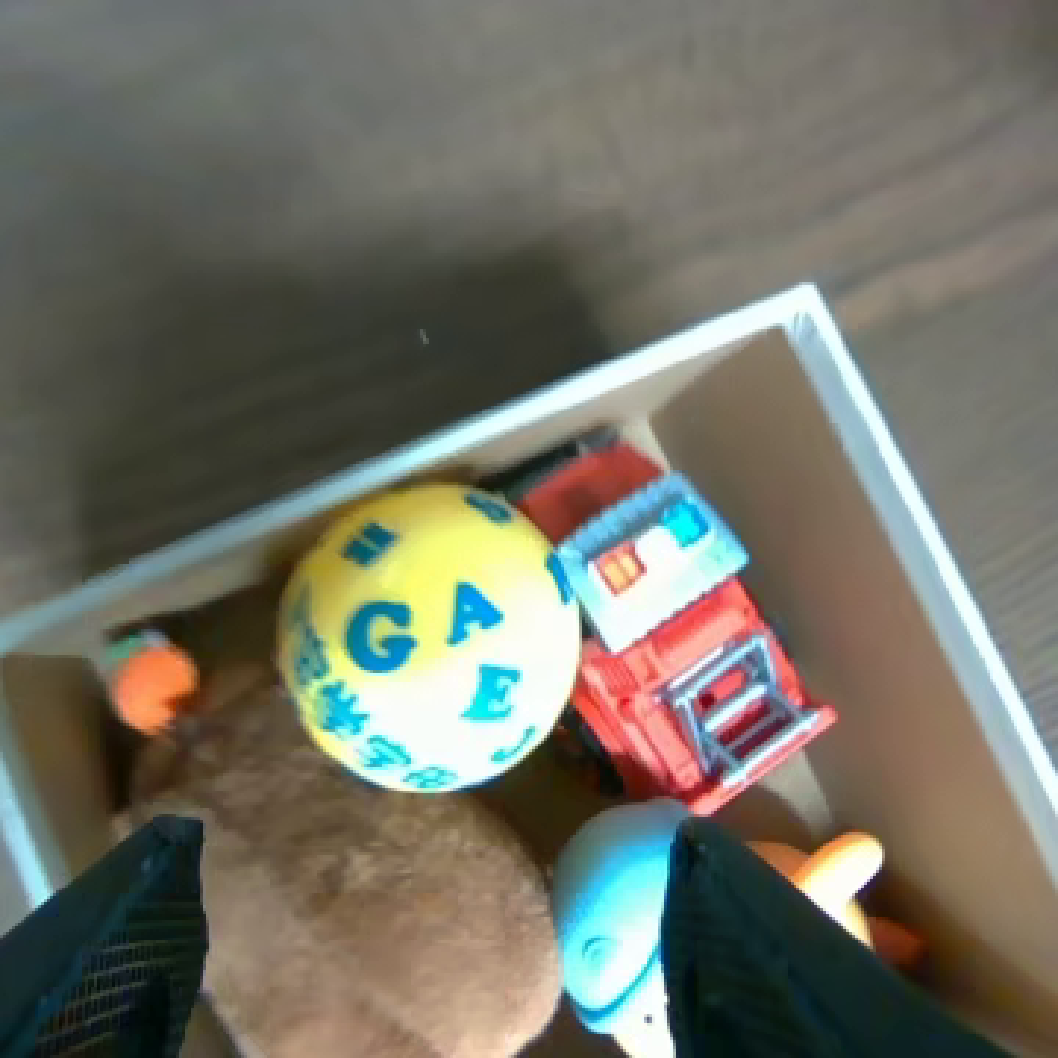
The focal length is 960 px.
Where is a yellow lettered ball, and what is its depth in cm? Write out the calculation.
Location: (427, 601)
Endpoints: (362, 504), (496, 772)
Apparent size = sqrt((496 - 362)^2 + (772 - 504)^2) = 300 px
True size ≈ 6.2 cm
Depth = focal length * true size / apparent size = 960 * 6.2 / 300 = 19.8 cm
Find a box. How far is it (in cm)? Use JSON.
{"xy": [742, 398], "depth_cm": 22.7}
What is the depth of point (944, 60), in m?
0.326
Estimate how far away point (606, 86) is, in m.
0.311
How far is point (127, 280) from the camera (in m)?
0.286
